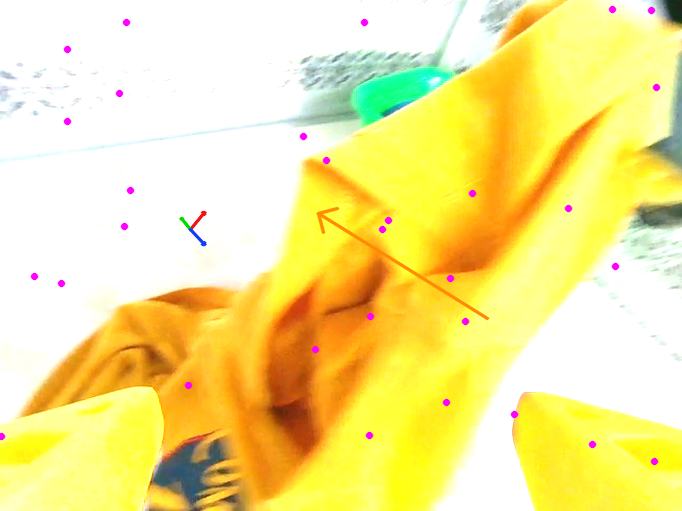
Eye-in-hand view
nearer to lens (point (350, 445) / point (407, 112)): point (407, 112)
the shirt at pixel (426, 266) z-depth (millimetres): 160
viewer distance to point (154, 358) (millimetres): 381
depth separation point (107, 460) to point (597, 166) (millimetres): 61
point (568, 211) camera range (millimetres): 137
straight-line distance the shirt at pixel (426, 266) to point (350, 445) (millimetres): 84
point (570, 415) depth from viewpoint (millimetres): 78
